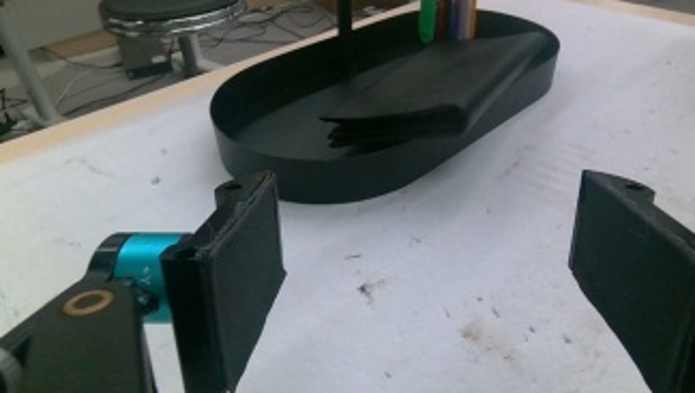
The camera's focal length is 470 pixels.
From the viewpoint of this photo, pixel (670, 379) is 7.3 cm away.
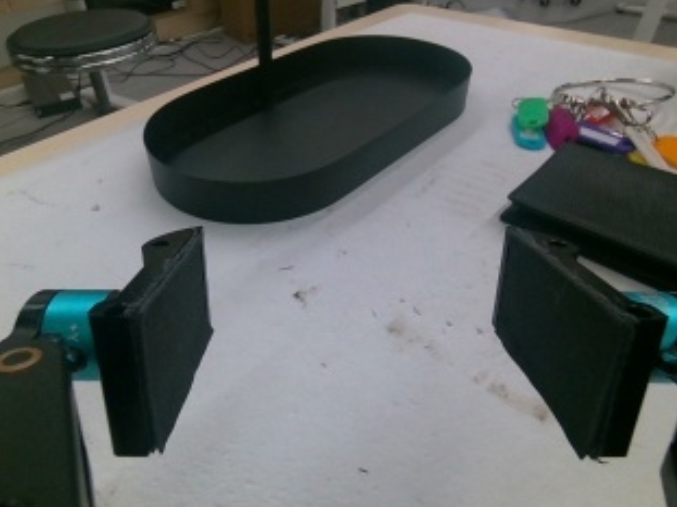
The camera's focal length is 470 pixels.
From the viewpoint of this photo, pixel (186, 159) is 33.8 cm away.
